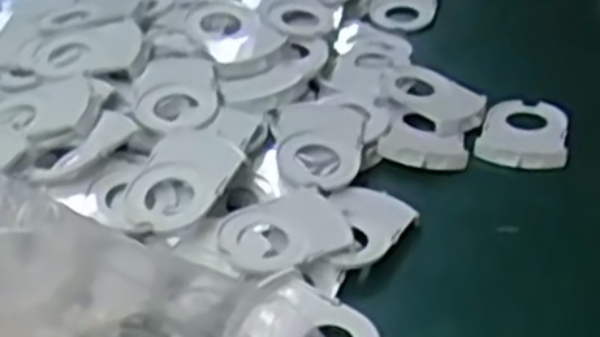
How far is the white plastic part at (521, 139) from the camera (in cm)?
61.9
